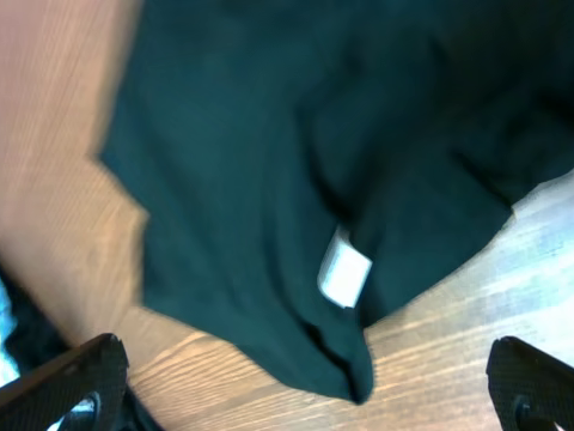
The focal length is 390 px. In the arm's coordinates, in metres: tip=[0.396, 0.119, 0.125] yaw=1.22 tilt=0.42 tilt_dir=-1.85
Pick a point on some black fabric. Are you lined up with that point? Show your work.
Black fabric: pixel (374, 115)
Spot straight below the gripper: (406, 184)
Gap right in the picture ≈ -0.022 m
Gap up in the picture ≈ 0.030 m
Picture right, in the arm's axes = (cos(yaw), sin(yaw)) = (cos(1.22), sin(1.22)) = (0.344, 0.939)
Picture up, in the arm's axes = (-sin(yaw), cos(yaw)) = (-0.939, 0.344)
Move = gap right * picture right + gap up * picture up = -0.022 * (0.344, 0.939) + 0.030 * (-0.939, 0.344) = (-0.036, -0.010) m
New position = tip + move = (0.396, 0.119) + (-0.036, -0.010) = (0.360, 0.109) m
Length of the move = sqrt((-0.036)^2 + (-0.010)^2) = 0.037 m
Lined up (within 0.02 m)? 0.037 >= 0.02, so no
